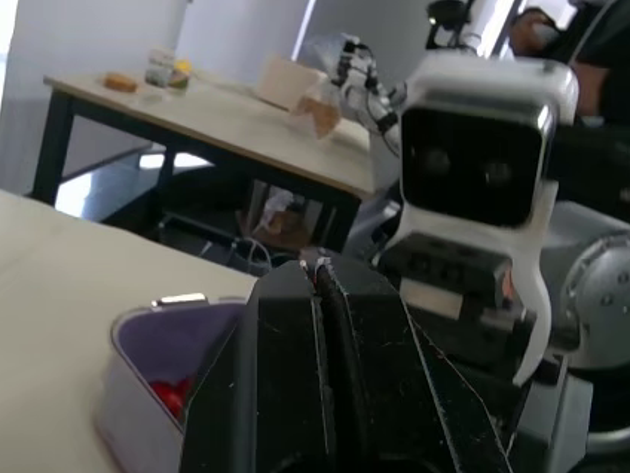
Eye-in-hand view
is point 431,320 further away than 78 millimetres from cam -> Yes.
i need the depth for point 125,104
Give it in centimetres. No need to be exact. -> The camera is 119 centimetres from point 125,104.
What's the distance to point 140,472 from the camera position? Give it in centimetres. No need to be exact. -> Approximately 31 centimetres.
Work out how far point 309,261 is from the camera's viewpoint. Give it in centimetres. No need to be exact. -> 10 centimetres, roughly.
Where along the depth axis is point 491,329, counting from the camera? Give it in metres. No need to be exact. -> The camera is 0.17 metres from point 491,329.
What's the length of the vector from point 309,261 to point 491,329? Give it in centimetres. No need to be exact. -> Approximately 10 centimetres.
